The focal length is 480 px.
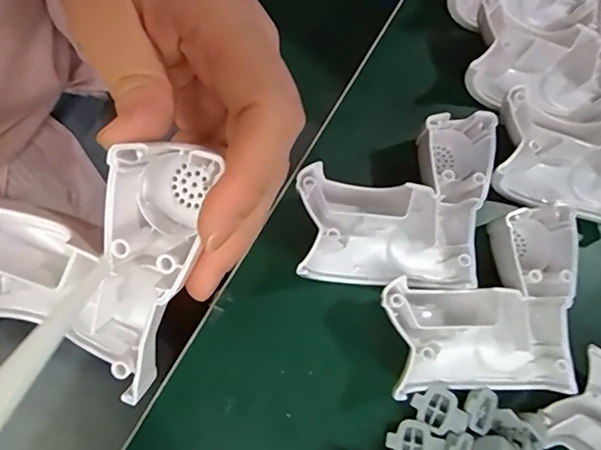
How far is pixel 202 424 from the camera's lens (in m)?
0.246

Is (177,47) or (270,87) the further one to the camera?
(177,47)

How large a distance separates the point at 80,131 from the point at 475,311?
28.6 centimetres

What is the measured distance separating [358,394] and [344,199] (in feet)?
0.335

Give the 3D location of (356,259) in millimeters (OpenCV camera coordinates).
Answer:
(30, 18, 258)

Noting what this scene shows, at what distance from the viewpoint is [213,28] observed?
0.495 ft

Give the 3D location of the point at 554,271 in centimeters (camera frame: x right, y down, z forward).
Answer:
(12.9, 2.4, 24.9)

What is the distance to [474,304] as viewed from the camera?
0.818ft

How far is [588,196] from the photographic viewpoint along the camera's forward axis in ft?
0.921

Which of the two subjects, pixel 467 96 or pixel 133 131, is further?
pixel 467 96

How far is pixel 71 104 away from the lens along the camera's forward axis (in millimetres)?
336

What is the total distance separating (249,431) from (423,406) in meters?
0.090

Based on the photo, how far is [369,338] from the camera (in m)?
0.257

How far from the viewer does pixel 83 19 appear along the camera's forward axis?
163 mm

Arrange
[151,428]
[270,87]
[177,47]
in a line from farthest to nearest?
[151,428], [177,47], [270,87]

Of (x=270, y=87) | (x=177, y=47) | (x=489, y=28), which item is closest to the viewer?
(x=270, y=87)

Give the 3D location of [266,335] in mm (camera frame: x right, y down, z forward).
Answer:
(-18, 58, 251)

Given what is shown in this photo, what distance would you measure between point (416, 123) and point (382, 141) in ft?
0.077

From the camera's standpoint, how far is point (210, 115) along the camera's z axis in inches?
7.41

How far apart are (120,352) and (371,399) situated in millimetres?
129

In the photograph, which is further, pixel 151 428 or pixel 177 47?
pixel 151 428

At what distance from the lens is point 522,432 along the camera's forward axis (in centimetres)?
24.0

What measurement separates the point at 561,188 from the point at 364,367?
0.496 ft
